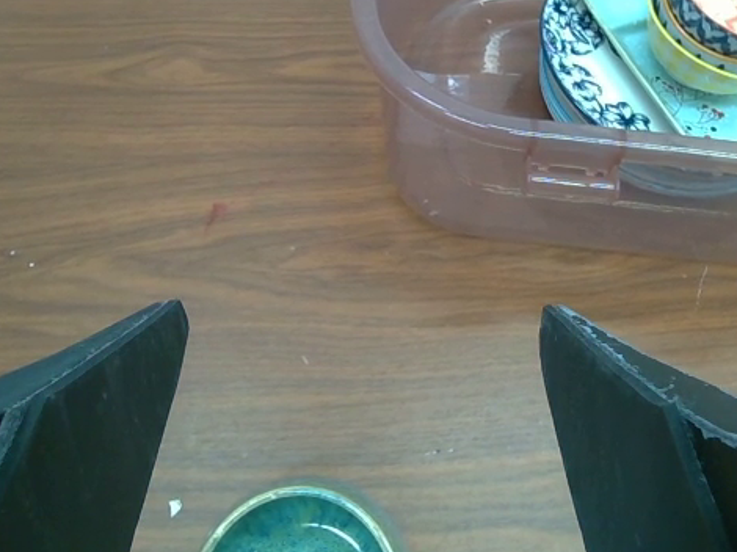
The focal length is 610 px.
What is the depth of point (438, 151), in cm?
33.5
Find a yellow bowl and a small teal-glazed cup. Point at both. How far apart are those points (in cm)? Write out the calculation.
Yellow bowl: pixel (678, 61), depth ~ 40.5 cm
Small teal-glazed cup: pixel (298, 537), depth ~ 32.6 cm
Gap across the image ~ 36.6 cm
Depth gap = 40.5 - 32.6 = 7.9 cm
Total distance = sqrt(gap across the image**2 + depth gap**2) = sqrt(36.6**2 + 7.9**2) = 37.4 cm
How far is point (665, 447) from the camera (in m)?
0.082
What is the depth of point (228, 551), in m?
0.296
